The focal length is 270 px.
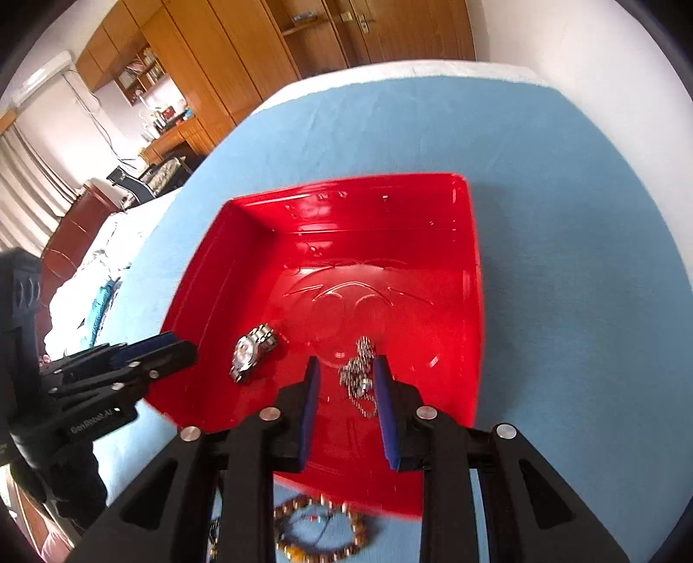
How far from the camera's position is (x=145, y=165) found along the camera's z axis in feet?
7.32

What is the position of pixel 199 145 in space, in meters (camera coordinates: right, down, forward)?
(-1.484, -1.500, 2.050)

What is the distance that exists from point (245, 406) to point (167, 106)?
12.137ft

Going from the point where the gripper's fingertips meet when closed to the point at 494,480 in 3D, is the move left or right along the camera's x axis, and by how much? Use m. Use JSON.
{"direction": "right", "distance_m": 0.039}

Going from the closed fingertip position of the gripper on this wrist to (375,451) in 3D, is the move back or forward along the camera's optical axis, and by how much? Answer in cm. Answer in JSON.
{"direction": "forward", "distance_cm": 3.2}

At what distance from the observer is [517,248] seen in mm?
210

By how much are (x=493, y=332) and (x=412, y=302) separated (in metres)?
0.07

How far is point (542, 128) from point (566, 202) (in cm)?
21.5

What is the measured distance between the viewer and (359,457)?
0.533 ft

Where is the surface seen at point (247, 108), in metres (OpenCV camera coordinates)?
(-0.832, -1.549, 1.695)

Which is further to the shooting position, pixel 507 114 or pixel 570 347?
pixel 507 114

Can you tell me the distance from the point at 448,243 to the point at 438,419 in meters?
0.19

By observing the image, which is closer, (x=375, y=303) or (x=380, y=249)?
(x=375, y=303)

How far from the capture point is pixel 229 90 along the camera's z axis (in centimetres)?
152.1

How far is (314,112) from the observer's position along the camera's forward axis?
0.51m

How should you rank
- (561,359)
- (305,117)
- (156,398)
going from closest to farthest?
(561,359)
(156,398)
(305,117)

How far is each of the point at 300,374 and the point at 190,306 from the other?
0.421ft

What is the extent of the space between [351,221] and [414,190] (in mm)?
75

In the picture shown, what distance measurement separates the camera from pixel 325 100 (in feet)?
1.79

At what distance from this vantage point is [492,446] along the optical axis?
0.199 ft

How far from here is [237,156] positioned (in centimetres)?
49.4

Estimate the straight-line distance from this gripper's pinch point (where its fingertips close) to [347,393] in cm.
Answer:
7.1

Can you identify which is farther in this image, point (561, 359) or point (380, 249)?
point (380, 249)

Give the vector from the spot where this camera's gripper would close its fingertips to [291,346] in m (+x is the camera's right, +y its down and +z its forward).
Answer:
(-0.050, 0.008, 0.095)

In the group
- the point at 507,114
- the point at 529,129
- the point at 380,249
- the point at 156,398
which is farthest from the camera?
the point at 507,114

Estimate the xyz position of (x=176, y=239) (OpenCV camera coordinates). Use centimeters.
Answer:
(-30.7, -9.9, 39.7)

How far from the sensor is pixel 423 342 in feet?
0.64
